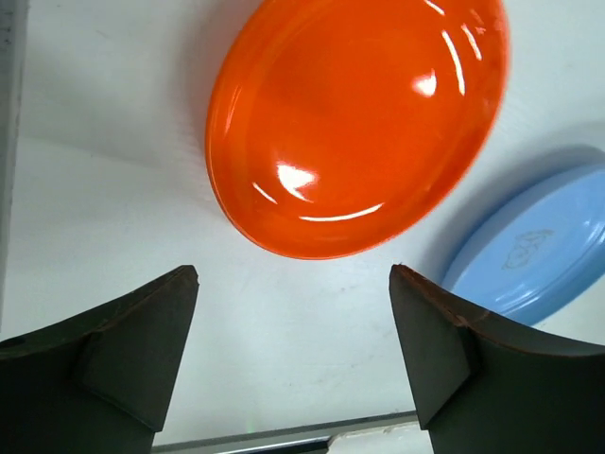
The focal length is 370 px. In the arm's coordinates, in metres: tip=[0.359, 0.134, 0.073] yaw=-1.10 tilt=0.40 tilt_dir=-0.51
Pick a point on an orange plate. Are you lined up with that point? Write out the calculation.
Orange plate: at (360, 123)
Spot straight below the gripper: (263, 211)
Error right in the picture ~ 0.054 m
Error up in the picture ~ 0.034 m
Picture right, in the arm's axes = (cos(yaw), sin(yaw)) = (cos(-1.10), sin(-1.10)) = (0.454, -0.891)
Picture up, in the arm's axes = (-sin(yaw), cos(yaw)) = (0.891, 0.454)
Move = error right * picture right + error up * picture up = 0.054 * (0.454, -0.891) + 0.034 * (0.891, 0.454) = (0.055, -0.033) m
New position = tip + move = (0.359, 0.134) + (0.055, -0.033) = (0.414, 0.101) m
Length of the move = sqrt(0.055**2 + (-0.033)**2) = 0.064 m
Lined up (within 0.02 m)? 0.064 >= 0.02, so no
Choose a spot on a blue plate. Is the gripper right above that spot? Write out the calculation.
Blue plate: at (534, 251)
Spot straight below the gripper: (263, 211)
Error right in the picture ~ 0.241 m
Error up in the picture ~ -0.113 m
Picture right, in the arm's axes = (cos(yaw), sin(yaw)) = (cos(-1.10), sin(-1.10)) = (0.454, -0.891)
Picture up, in the arm's axes = (-sin(yaw), cos(yaw)) = (0.891, 0.454)
Move = error right * picture right + error up * picture up = 0.241 * (0.454, -0.891) + (-0.113) * (0.891, 0.454) = (0.009, -0.266) m
New position = tip + move = (0.359, 0.134) + (0.009, -0.266) = (0.368, -0.132) m
Length of the move = sqrt(0.009**2 + (-0.266)**2) = 0.266 m
Lined up (within 0.02 m)? 0.266 >= 0.02, so no
